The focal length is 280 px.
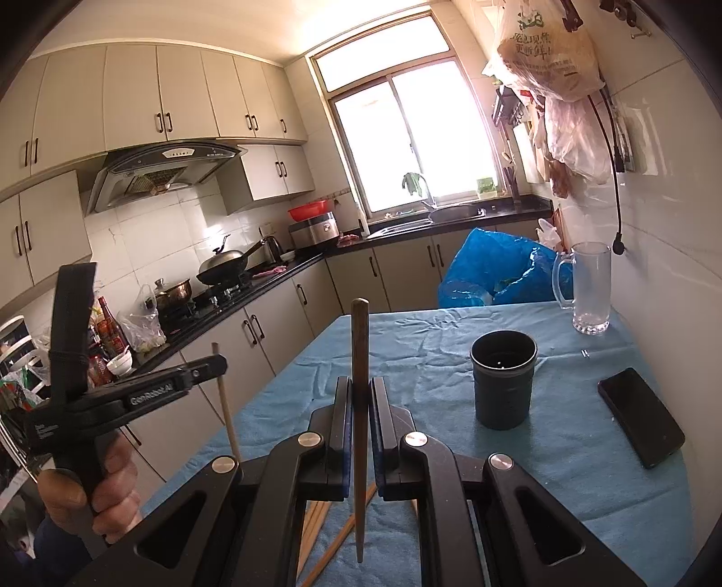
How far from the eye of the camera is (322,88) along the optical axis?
5.934ft

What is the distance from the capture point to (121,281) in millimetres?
1081

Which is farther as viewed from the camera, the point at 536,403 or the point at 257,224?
the point at 257,224

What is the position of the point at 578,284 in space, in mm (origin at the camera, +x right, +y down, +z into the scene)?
(392, -50, 369)

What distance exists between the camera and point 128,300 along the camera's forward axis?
3.682 ft

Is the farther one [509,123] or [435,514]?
[509,123]

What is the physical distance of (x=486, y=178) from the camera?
1682 millimetres

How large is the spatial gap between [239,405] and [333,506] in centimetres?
104.5

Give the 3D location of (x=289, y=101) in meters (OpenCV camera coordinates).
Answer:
(-0.564, -1.803, 1.817)

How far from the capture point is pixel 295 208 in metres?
2.048

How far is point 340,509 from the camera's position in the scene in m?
0.254

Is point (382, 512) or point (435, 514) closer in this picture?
point (435, 514)

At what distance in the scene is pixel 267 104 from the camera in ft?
5.200

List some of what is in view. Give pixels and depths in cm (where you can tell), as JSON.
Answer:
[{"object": "glass mug", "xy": [589, 289]}, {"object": "cup", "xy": [503, 384], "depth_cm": 26.0}, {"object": "black phone", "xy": [641, 416]}, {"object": "blue plastic bag", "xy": [492, 267], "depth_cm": 79.3}]

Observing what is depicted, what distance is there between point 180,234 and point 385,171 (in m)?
1.602

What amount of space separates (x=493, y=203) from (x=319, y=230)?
4.054 feet

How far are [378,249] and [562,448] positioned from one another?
1525 mm

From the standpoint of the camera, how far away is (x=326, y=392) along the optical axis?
0.480 metres
